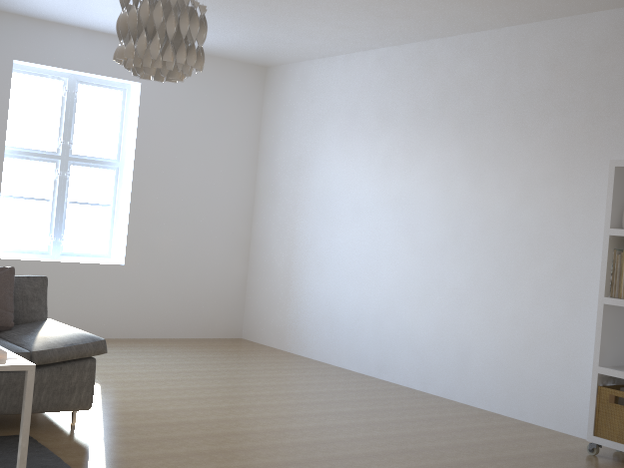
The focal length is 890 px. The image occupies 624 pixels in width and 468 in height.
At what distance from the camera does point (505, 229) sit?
6371mm

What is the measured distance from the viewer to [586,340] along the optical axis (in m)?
5.77

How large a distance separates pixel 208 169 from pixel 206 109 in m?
0.59

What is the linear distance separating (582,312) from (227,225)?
4076 mm

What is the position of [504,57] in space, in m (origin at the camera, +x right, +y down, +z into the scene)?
(1.41, -1.30, 6.48)

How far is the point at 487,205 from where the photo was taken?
652 cm

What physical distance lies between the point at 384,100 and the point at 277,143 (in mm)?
1620

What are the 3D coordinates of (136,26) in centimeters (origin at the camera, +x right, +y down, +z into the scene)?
(-67, -79, 334)

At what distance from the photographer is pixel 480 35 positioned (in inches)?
263

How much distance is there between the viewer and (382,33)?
7032 millimetres

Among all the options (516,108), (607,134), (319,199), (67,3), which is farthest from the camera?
(319,199)

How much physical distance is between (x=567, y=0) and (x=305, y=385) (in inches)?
130

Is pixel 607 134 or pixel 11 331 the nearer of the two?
pixel 11 331

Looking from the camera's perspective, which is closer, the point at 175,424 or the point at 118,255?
the point at 175,424

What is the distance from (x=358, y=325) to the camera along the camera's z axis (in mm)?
7605

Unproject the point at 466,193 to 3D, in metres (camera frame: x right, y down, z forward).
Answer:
(1.17, -0.31, 6.70)

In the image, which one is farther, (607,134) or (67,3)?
(67,3)

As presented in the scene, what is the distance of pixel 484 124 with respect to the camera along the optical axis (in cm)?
660

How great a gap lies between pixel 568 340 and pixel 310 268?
9.57 feet

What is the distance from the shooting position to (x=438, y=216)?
6.92 metres

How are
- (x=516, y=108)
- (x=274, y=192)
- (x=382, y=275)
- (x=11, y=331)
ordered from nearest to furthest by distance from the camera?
(x=11, y=331) → (x=516, y=108) → (x=382, y=275) → (x=274, y=192)

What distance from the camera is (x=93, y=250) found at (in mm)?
8325

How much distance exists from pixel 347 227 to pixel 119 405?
3010mm
